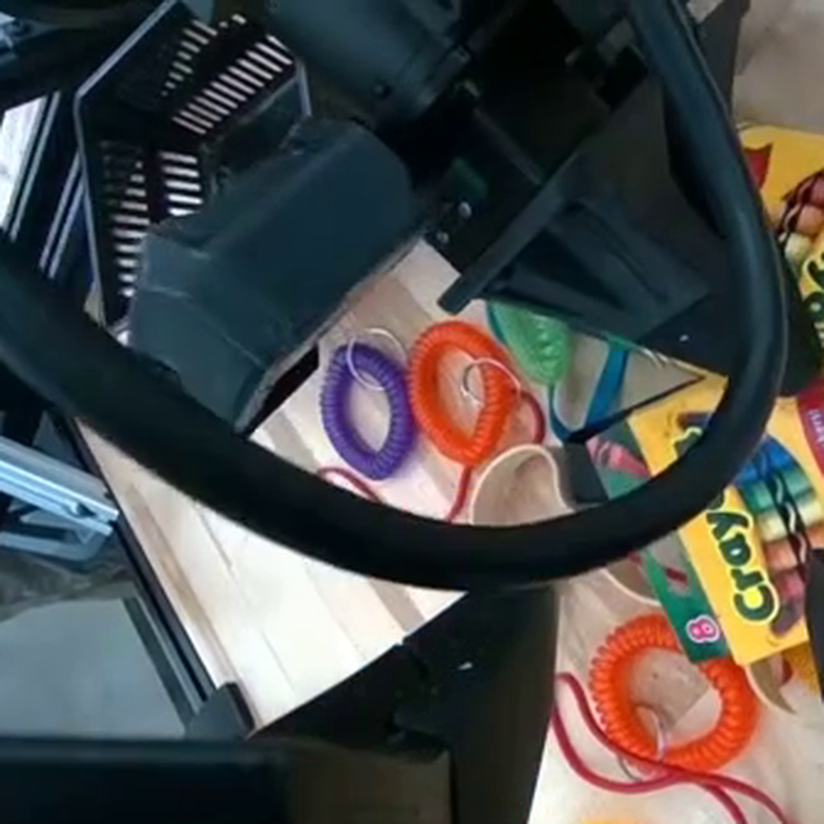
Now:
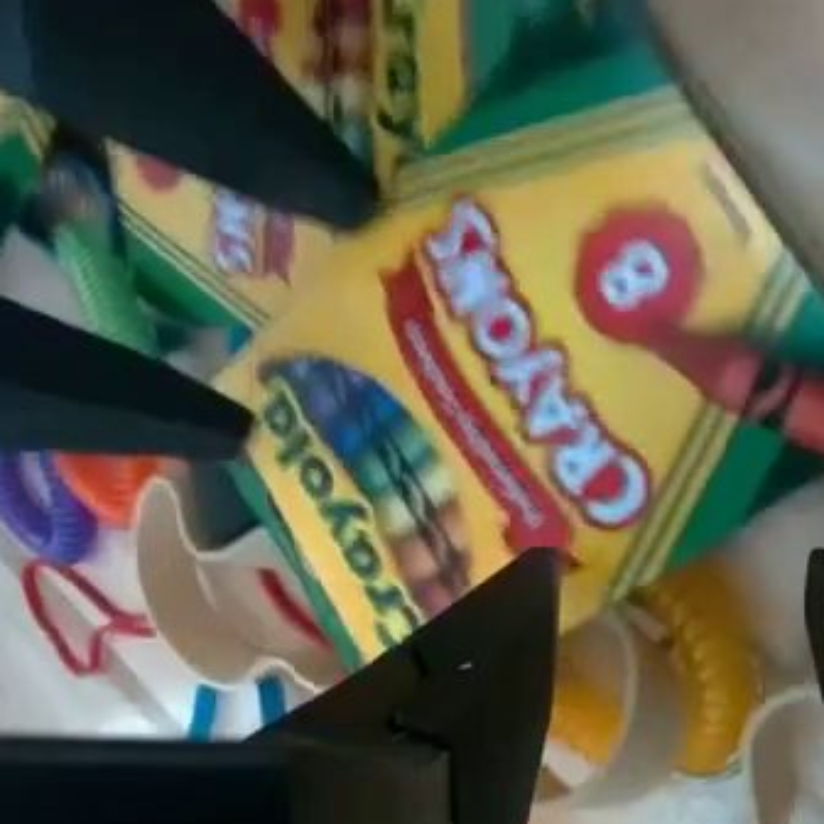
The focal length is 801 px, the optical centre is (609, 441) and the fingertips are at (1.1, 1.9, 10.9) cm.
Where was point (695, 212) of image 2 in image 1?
out of view
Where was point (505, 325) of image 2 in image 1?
out of view
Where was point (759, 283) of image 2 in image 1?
out of view
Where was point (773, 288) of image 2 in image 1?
out of view
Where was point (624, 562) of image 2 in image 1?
out of view
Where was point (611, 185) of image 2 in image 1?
out of view
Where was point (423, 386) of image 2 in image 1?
[814, 449]
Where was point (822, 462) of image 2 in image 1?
out of view
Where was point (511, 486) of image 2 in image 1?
out of view
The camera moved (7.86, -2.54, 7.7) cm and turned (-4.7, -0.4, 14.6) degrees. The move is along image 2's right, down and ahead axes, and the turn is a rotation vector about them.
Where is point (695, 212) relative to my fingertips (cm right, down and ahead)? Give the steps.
Same point in image 1: out of view, so can't triangulate
Estimated depth ≈ 10.1 cm
Right of the camera = (x - centre x) · depth / focal length = (695 - 609) · 10.1 / 801 = 1.1 cm
Down from the camera = (y - centre y) · depth / focal length = (212 - 441) · 10.1 / 801 = -2.9 cm
From the fingertips = (right, down, depth) - fingertips = (1.1, -2.9, 10.1) - (1.1, 1.9, 10.9) = (0.0, -4.8, -0.8) cm
Between the fingers? no
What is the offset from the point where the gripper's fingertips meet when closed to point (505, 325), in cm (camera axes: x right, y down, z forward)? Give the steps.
Same point in image 1: out of view, so can't triangulate
Estimated depth ≈ 11.4 cm
Right of the camera = (x - centre x) · depth / focal length = (505 - 609) · 11.4 / 801 = -1.5 cm
Down from the camera = (y - centre y) · depth / focal length = (325 - 441) · 11.4 / 801 = -1.7 cm
From the fingertips = (right, down, depth) - fingertips = (-1.5, -1.7, 11.4) - (1.1, 1.9, 10.9) = (-2.6, -3.6, 0.5) cm
Between the fingers? no
